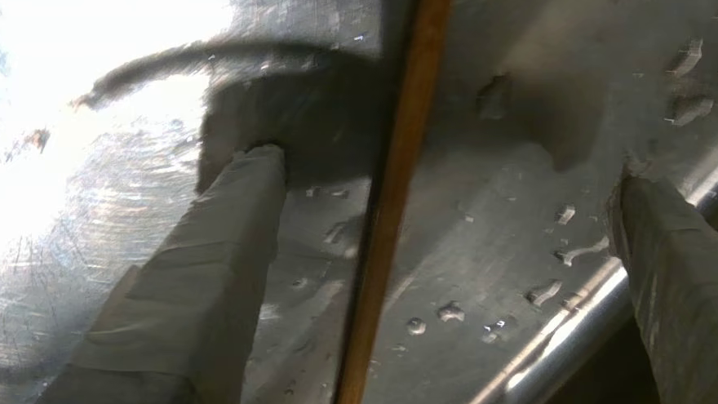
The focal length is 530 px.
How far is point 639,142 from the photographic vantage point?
0.142 meters

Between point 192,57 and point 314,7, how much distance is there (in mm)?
28

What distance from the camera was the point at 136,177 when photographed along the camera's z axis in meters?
0.125

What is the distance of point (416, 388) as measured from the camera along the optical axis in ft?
0.550

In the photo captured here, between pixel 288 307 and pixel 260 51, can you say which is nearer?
pixel 260 51

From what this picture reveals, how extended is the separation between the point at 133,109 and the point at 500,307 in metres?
0.114

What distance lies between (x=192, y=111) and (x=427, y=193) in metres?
0.061

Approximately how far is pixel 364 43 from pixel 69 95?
0.208ft

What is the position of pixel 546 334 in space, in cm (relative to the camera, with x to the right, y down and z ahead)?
(6.0, 4.3, 16.5)

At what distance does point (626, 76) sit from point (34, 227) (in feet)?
0.491

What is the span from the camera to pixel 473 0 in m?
0.119

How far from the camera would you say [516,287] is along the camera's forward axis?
0.514 ft

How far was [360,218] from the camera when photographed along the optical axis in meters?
0.139

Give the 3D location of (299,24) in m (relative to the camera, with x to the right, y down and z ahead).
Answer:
(-0.013, -0.039, 0.116)

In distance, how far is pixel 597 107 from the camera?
5.34 inches

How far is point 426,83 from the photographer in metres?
0.126

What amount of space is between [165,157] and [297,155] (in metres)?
0.030

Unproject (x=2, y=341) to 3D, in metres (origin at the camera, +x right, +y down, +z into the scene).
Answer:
(-0.090, 0.035, 0.138)

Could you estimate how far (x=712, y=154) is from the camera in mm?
146
